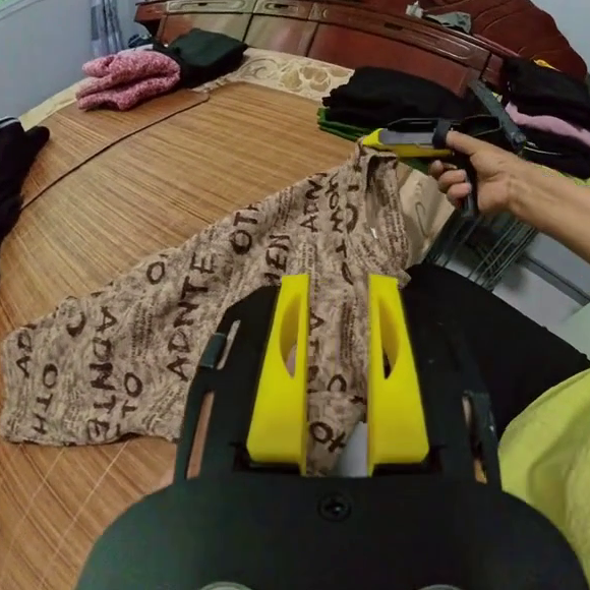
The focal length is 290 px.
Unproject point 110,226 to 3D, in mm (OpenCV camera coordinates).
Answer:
(-390, -137, 526)

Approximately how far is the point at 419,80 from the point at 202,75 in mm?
865

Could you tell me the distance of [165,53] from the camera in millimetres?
854

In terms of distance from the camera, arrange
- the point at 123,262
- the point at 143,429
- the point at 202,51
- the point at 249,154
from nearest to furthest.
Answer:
the point at 143,429 → the point at 123,262 → the point at 249,154 → the point at 202,51

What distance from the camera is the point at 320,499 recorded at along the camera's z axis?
4.9 cm

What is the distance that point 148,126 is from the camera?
77.0 cm

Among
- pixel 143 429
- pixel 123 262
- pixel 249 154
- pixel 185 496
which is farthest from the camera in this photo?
pixel 249 154

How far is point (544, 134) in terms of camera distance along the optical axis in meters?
0.592

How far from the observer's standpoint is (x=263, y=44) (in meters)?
1.076

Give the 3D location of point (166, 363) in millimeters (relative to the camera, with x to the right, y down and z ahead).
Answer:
(-173, 91, 359)

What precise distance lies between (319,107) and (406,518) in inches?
44.41

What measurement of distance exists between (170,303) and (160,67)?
106.0 cm

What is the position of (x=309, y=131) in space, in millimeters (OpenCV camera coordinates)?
(33, -492, 780)

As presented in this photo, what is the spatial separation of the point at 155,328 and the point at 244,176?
421mm

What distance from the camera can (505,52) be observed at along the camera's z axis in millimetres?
646

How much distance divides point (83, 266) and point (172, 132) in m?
0.511

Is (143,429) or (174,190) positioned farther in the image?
(174,190)

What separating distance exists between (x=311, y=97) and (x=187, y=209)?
77.9 centimetres

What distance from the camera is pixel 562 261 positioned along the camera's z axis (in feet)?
4.390

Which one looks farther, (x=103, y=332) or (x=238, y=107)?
(x=238, y=107)

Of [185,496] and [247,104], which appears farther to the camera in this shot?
[247,104]

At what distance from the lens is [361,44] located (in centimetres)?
89.4

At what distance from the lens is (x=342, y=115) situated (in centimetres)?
74.6
